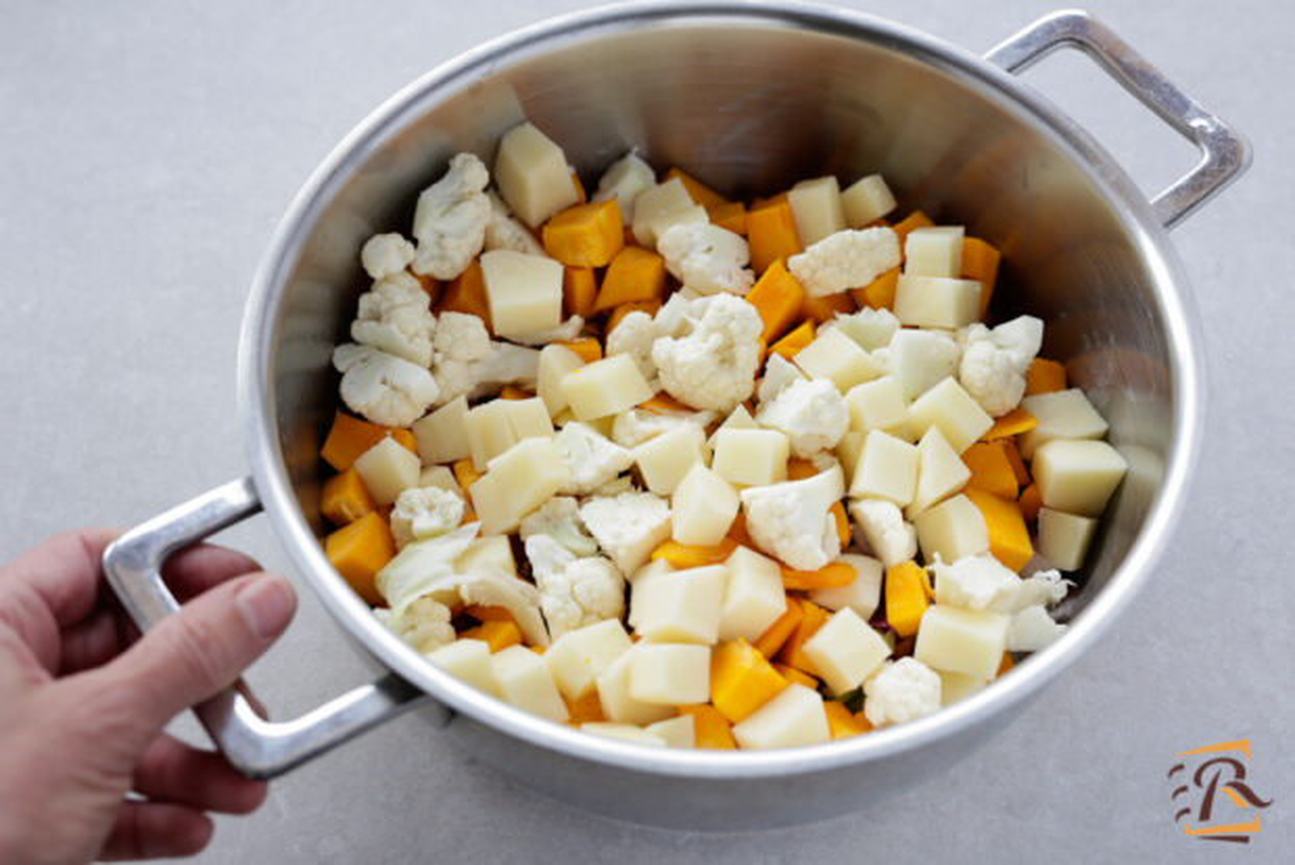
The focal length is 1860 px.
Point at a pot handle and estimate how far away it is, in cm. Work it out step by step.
Position in the image: (232, 705)
Edge pixels: (140, 525), (328, 746)
Span in pixels = √((328 - 140)² + (746 - 525)²) = 290 px
Real span ≈ 7.0 cm
Distance = focal length × real span / span in pixels = 1860 × 7.0 / 290 = 44.9 cm
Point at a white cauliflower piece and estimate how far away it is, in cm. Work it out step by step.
Position in the image: (452, 218)
Edge pixels: (435, 276), (471, 153)
Span in pixels = √((471 - 435)² + (276 - 153)²) = 128 px
Real span ≈ 3.9 cm
Distance = focal length × real span / span in pixels = 1860 × 3.9 / 128 = 56.7 cm
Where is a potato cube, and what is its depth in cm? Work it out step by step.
Position in the image: (533, 174)
Edge pixels: (514, 126), (550, 216)
Span in pixels = √((550 - 514)² + (216 - 126)²) = 97 px
Real span ≈ 3.0 cm
Distance = focal length × real span / span in pixels = 1860 × 3.0 / 97 = 57.5 cm
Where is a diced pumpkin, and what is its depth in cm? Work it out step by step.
Position in the image: (362, 554)
Edge pixels: (362, 517), (366, 602)
Span in pixels = √((366 - 362)² + (602 - 517)²) = 85 px
Real span ≈ 2.4 cm
Distance = focal length × real span / span in pixels = 1860 × 2.4 / 85 = 52.5 cm
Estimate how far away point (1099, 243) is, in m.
0.547
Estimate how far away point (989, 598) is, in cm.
50.7
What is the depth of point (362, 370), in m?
0.549
